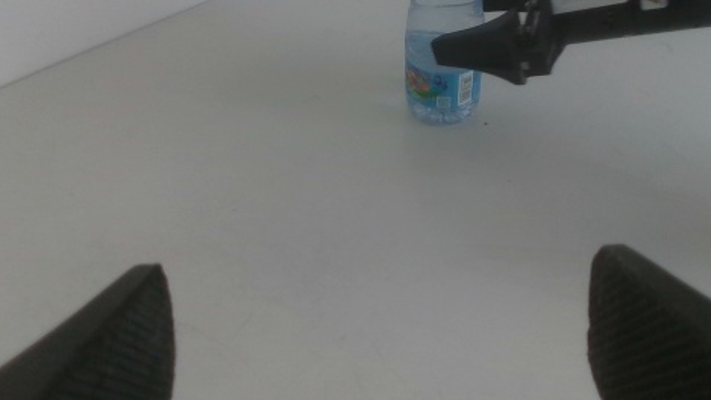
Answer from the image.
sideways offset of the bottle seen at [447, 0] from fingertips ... Right by 5.8cm
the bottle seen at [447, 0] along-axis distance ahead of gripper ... 40.6cm
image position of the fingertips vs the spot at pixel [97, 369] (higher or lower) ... Higher
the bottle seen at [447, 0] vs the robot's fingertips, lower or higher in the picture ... Higher
